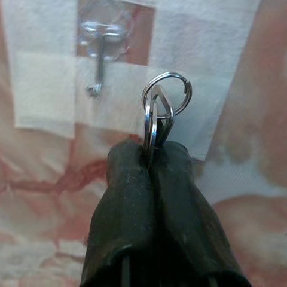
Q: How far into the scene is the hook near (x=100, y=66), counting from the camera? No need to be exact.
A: Measured from the camera, the hook near (x=100, y=66) is 0.10 m away.
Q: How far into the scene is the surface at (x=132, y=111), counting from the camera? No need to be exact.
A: Measured from the camera, the surface at (x=132, y=111) is 0.11 m away.
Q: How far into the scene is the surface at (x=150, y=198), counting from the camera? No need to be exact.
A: Measured from the camera, the surface at (x=150, y=198) is 0.07 m away.
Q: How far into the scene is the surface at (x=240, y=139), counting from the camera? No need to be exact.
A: Measured from the camera, the surface at (x=240, y=139) is 0.11 m away.
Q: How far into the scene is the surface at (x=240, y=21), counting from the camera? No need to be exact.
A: Measured from the camera, the surface at (x=240, y=21) is 0.08 m away.
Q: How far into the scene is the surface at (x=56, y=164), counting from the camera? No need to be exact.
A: Measured from the camera, the surface at (x=56, y=164) is 0.14 m away.
